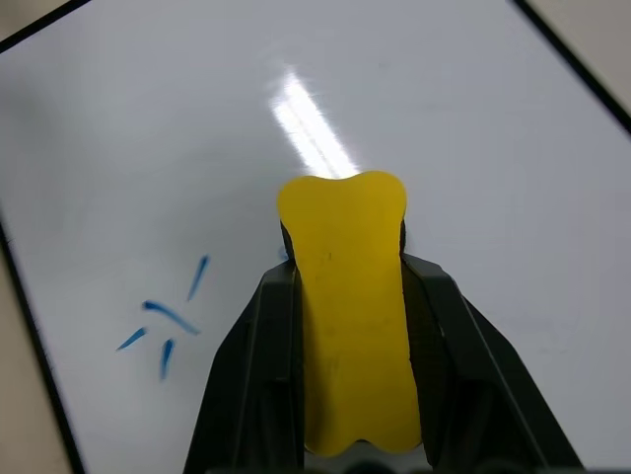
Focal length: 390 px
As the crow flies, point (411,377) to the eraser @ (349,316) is 18 mm.
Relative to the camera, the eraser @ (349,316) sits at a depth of 86 mm.
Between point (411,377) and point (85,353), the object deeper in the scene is point (85,353).
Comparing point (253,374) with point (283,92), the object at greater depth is point (283,92).
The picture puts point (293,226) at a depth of 96 mm.
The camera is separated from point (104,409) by 126 mm.
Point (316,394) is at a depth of 82 mm.
